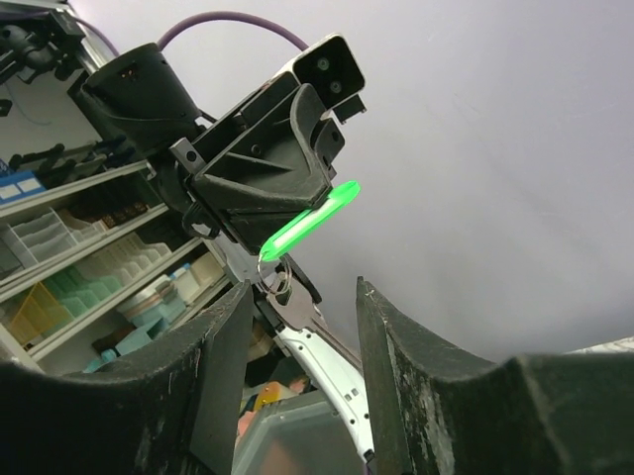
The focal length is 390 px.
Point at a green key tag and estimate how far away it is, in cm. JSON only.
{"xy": [309, 220], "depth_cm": 15.6}
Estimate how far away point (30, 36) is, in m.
0.587
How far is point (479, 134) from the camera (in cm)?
54.2
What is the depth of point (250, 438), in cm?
91.6
